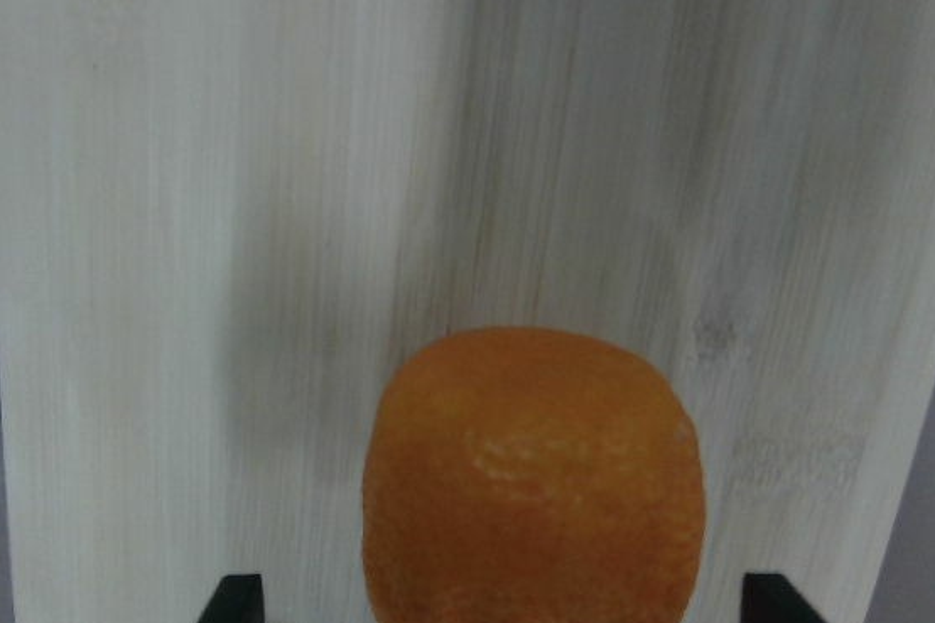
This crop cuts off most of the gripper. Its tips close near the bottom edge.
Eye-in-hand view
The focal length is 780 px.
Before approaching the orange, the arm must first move 0.2 inches to the right and 1.2 inches up.
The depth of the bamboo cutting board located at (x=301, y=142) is 7.0 inches.
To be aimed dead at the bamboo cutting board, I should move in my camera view up.
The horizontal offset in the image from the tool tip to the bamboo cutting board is 1.7 inches to the left.
